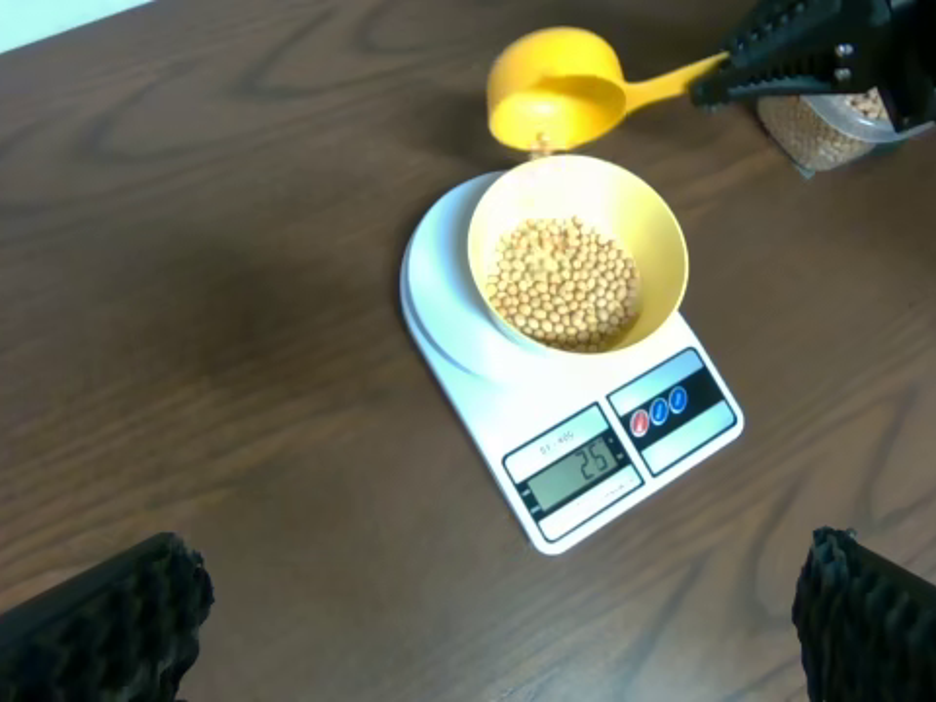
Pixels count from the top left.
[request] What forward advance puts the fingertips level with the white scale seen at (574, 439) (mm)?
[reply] 236
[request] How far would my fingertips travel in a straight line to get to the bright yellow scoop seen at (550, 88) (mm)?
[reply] 237
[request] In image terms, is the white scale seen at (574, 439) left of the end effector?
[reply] no
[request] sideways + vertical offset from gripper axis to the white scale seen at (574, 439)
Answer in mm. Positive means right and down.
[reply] [39, 135]
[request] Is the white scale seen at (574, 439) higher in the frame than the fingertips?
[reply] yes
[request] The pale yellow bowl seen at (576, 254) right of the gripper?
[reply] yes
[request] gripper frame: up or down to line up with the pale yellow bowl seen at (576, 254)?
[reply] down
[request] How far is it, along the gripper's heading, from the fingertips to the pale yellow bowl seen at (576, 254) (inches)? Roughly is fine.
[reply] 12
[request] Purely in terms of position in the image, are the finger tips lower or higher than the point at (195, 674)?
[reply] higher
